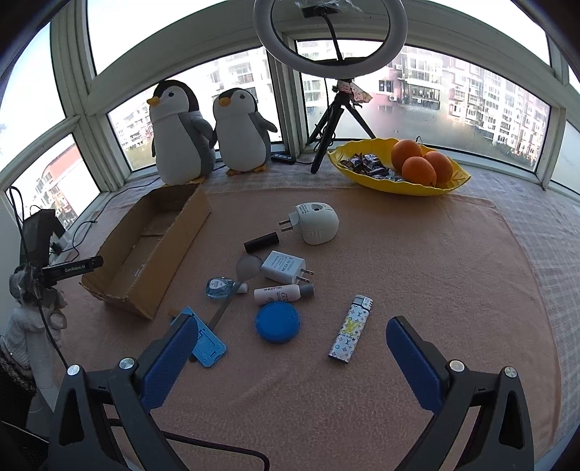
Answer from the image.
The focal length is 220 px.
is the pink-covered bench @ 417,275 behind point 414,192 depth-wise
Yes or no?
no
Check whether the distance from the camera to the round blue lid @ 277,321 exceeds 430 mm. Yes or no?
no
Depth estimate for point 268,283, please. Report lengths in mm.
~294 mm
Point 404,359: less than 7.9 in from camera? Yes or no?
yes
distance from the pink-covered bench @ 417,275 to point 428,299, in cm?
~3.7 cm
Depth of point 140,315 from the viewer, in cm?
~26.0 cm
